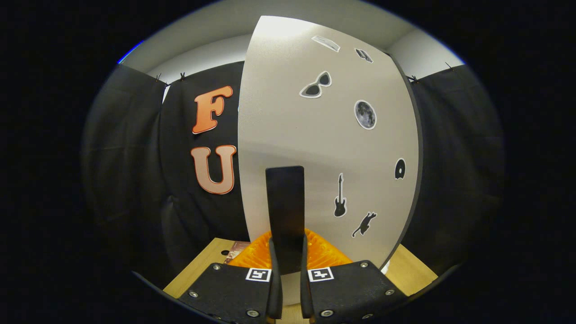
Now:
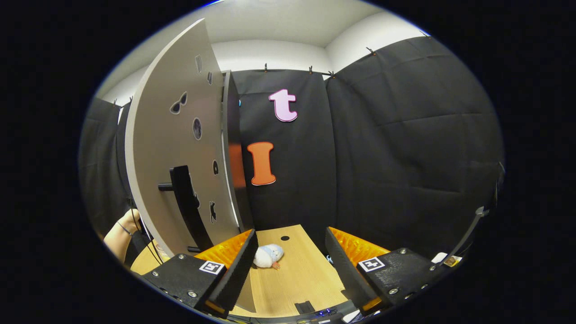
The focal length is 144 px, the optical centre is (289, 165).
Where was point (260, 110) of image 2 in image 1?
hidden
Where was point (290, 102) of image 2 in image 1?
hidden
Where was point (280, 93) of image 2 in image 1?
hidden
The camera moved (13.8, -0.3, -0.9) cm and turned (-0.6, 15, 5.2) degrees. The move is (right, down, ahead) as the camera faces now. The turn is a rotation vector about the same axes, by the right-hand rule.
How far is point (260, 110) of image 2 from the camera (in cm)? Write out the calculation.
Same point in image 1: hidden, so can't triangulate
Estimated depth: about 96.8 cm
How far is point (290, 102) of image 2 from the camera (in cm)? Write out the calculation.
Same point in image 1: hidden, so can't triangulate
Estimated depth: about 101.2 cm
